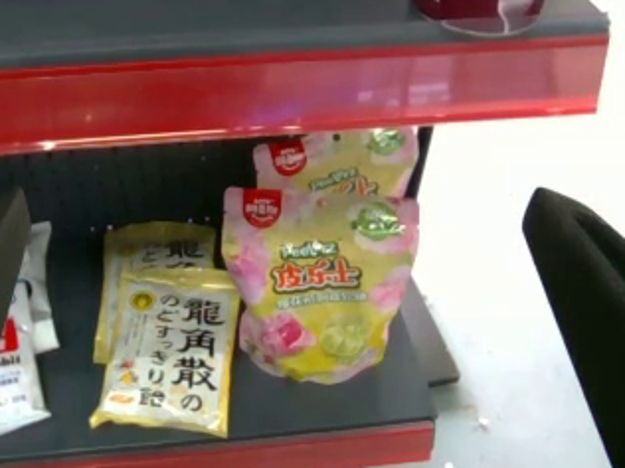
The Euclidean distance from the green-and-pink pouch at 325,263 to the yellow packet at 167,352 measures 19.6 cm.
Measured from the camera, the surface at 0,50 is 29.8 cm away.
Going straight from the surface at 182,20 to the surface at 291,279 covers 32.6 cm.
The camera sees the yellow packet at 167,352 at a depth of 66.6 cm.
